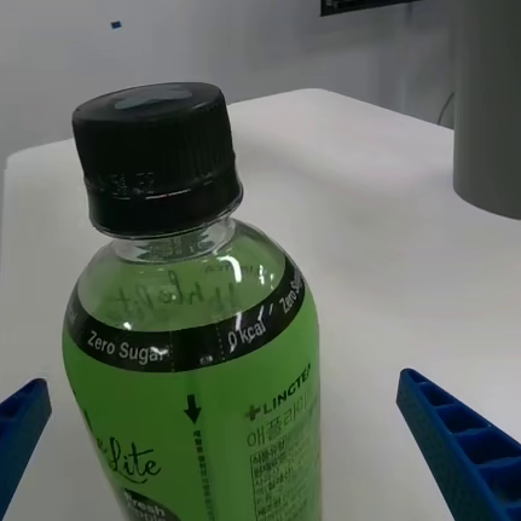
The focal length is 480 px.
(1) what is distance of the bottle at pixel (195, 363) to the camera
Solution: Estimated at 3.6 in.
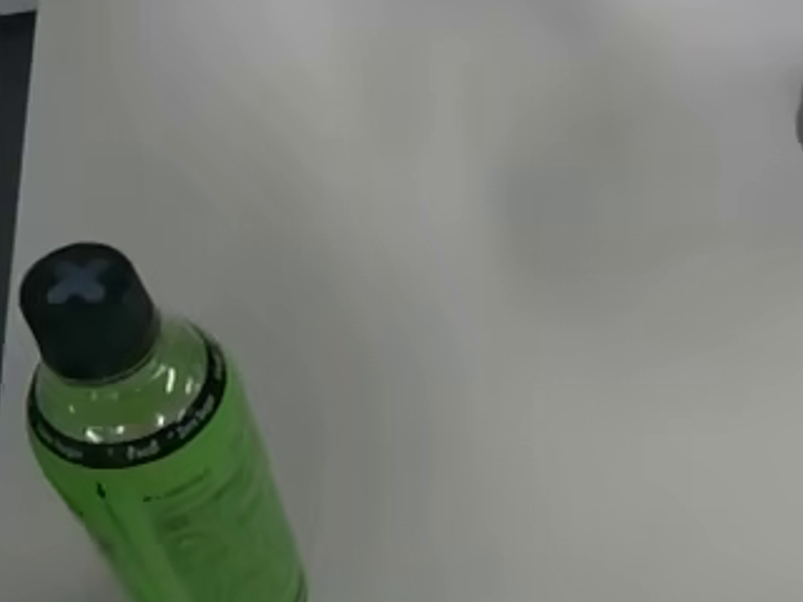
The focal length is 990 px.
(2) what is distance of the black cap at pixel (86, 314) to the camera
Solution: Estimated at 9.5 in.
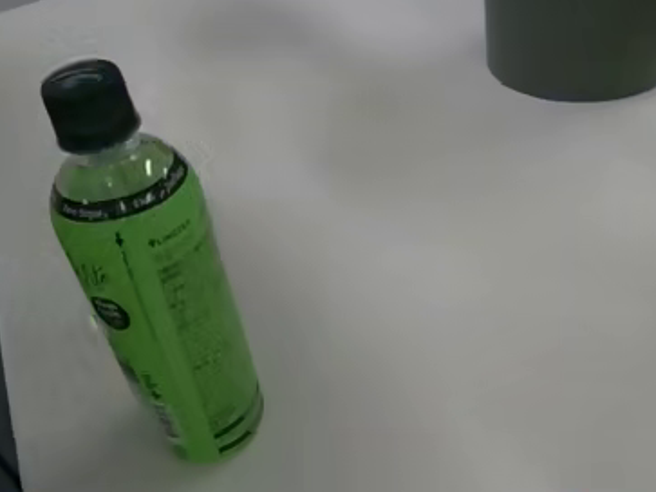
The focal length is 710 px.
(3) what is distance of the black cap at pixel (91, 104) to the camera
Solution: Estimated at 9.9 in.
